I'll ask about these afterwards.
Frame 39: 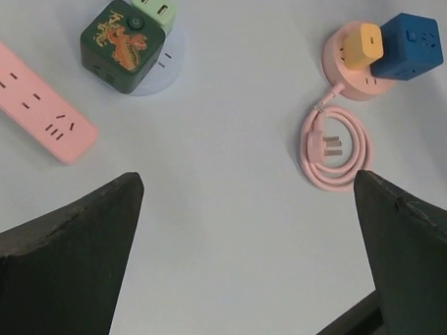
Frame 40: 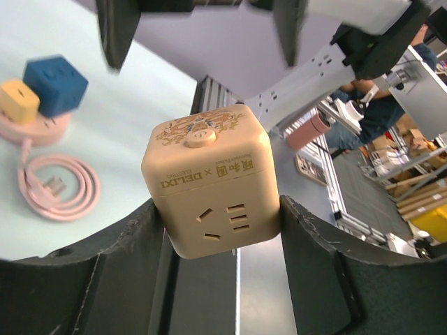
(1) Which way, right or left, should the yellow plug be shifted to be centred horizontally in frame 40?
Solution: Right.
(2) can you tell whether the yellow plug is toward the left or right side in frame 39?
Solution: Right.
